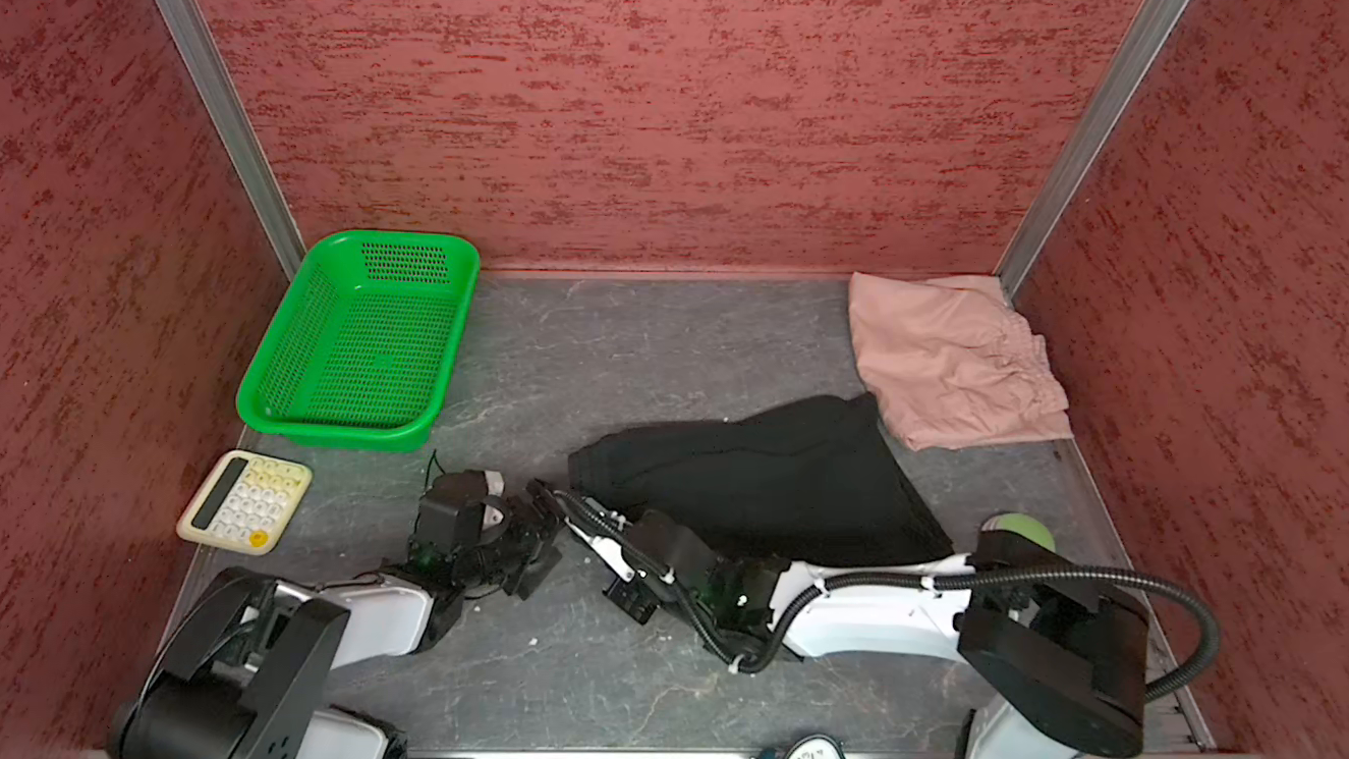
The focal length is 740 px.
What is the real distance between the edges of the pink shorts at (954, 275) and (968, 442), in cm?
29.7
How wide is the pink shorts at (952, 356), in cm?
29.0
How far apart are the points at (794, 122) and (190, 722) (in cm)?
94.4
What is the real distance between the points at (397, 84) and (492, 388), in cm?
44.2
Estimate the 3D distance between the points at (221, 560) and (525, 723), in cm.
43.0
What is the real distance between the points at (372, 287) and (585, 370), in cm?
38.5
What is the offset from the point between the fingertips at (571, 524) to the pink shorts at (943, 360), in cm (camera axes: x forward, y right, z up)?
18.2, 53.5, 19.8
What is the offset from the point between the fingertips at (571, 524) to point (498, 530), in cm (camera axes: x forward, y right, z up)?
-9.7, -7.4, 1.7
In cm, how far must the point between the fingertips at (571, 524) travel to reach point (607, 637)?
13.7
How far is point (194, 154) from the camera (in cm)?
96.8
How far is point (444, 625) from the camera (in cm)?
69.6
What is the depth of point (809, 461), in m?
1.01
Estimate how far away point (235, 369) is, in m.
1.06
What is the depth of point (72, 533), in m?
0.75
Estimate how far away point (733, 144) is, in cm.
106.0
